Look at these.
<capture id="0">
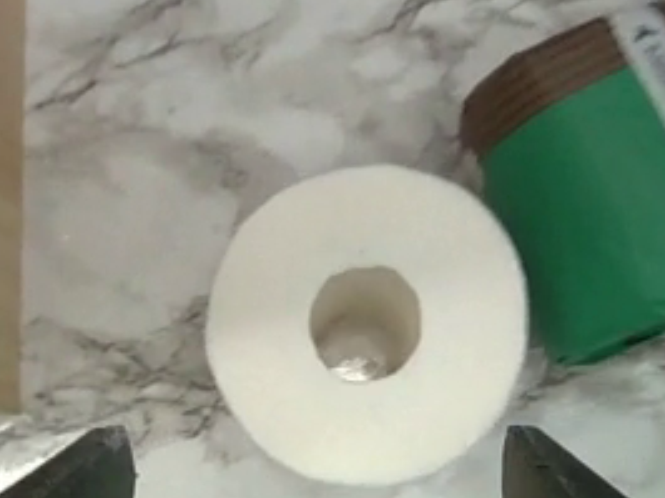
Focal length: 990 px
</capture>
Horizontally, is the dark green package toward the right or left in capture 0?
right

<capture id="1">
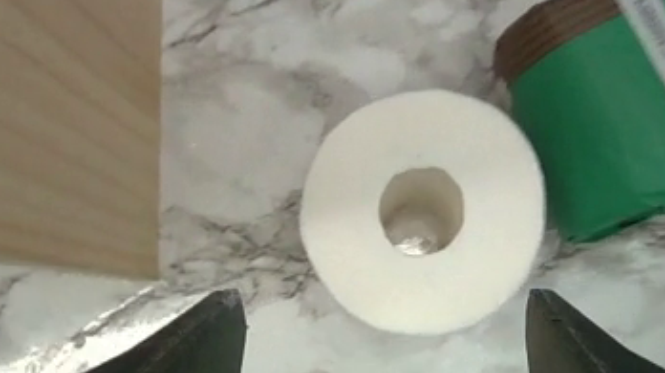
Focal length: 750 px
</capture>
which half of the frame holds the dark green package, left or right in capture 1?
right

